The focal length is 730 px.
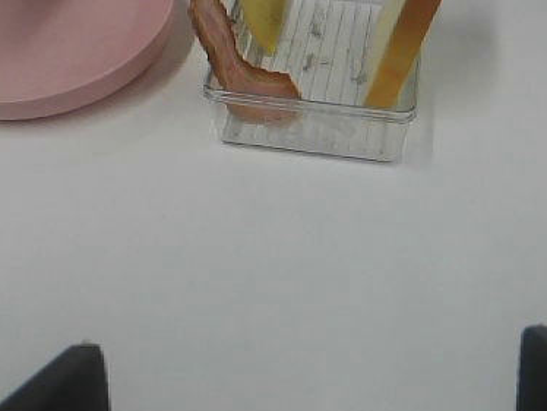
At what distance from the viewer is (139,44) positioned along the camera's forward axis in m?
0.542

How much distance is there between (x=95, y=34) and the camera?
1.811ft

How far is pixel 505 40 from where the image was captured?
55.1cm

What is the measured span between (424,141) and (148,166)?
18.3 centimetres

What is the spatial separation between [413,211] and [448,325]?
3.17 inches

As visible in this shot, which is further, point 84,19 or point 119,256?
point 84,19

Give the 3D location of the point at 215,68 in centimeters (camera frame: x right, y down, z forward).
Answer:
(-3.6, -8.7, 46.1)

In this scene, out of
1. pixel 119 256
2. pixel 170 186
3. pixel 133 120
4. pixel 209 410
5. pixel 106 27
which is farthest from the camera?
pixel 106 27

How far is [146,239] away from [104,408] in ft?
1.063

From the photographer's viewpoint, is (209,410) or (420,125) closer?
(209,410)

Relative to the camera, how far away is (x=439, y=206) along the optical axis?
0.450 metres

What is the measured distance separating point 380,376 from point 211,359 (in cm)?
8.9

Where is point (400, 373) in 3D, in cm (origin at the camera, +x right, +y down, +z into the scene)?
(6.6, 8.8, 38.0)

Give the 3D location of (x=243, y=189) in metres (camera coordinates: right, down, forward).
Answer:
(-0.019, -0.010, 0.461)

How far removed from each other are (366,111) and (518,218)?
114 mm

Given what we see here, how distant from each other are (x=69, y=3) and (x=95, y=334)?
0.962 feet

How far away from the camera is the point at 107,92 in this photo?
19.77 inches

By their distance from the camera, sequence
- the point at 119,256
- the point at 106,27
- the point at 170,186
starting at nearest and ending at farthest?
the point at 119,256 < the point at 170,186 < the point at 106,27

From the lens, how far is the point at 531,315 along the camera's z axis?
40.0cm

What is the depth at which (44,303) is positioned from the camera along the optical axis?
0.411 meters

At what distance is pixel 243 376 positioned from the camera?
381 mm

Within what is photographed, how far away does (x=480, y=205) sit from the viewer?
1.474 ft

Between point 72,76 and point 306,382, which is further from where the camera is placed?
point 72,76
